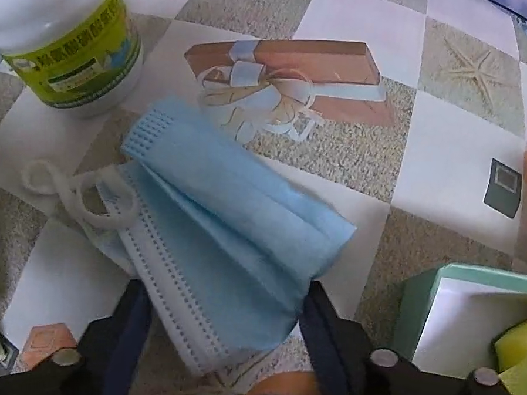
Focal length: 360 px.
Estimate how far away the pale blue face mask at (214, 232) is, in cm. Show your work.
Actual span ≈ 8.4 cm
Endpoints: (128, 134), (294, 323)
Span in pixels = √((294 - 128)² + (323 - 134)²) = 252 px
Depth = focal length · actual span / span in pixels = 360 · 8.4 / 252 = 12.0 cm
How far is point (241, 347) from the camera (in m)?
0.107
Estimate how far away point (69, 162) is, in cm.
15.8
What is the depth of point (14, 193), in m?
0.156
